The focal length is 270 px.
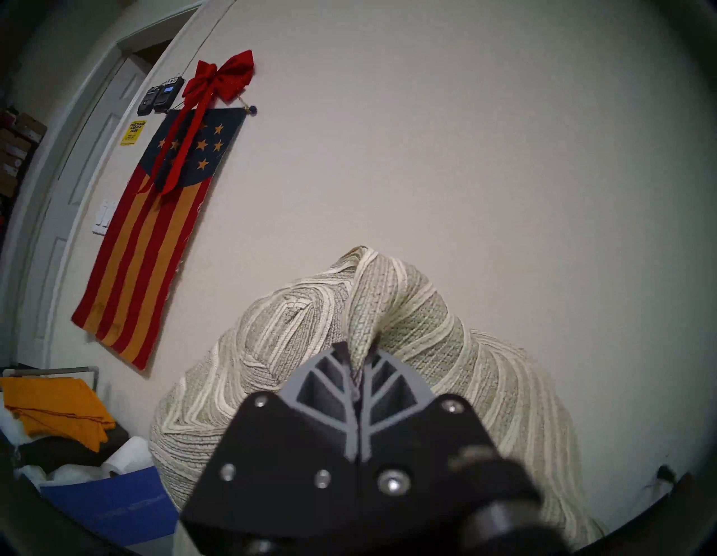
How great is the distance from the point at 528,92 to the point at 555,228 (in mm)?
341

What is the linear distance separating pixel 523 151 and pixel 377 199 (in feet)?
1.048

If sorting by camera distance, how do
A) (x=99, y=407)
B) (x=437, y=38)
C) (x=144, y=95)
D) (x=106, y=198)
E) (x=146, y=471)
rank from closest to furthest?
(x=146, y=471) < (x=99, y=407) < (x=437, y=38) < (x=106, y=198) < (x=144, y=95)

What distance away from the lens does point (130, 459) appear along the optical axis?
436 millimetres

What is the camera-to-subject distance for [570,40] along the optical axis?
0.553 metres

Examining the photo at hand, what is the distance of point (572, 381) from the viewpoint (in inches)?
16.19

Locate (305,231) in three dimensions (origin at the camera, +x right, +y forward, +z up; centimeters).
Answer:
(-10.3, 57.6, 8.9)

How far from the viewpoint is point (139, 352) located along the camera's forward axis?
1.931 feet

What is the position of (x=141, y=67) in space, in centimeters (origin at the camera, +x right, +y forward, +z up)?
(-135.5, 135.0, 130.4)

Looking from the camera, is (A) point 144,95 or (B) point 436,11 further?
(A) point 144,95

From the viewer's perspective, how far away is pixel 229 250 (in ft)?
1.992

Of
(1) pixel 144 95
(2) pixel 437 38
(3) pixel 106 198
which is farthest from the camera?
(1) pixel 144 95

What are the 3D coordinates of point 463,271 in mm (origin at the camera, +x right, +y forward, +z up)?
(200, 491, 3)

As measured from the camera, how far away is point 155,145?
2.441 feet

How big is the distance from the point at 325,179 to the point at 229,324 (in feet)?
1.231

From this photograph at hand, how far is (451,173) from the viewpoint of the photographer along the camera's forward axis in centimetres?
53.7

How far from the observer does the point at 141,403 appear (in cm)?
57.3

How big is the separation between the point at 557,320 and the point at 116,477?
83.1 cm

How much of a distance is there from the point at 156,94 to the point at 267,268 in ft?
2.768

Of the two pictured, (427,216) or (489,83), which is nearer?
(427,216)

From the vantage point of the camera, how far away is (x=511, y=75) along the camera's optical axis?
56.1 centimetres

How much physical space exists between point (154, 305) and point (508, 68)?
103.7 cm
